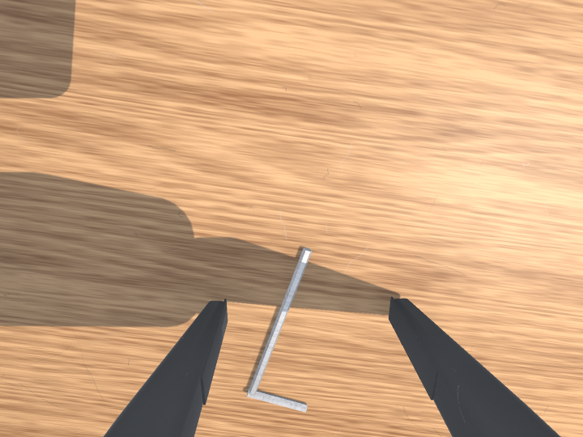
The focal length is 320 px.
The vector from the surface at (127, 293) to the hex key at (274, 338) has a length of 6.1 centimeters.
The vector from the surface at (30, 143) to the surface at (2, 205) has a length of 2.7 centimeters.
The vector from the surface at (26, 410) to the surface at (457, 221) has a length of 20.3 centimeters.
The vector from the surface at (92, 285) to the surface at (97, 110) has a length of 6.7 centimeters.
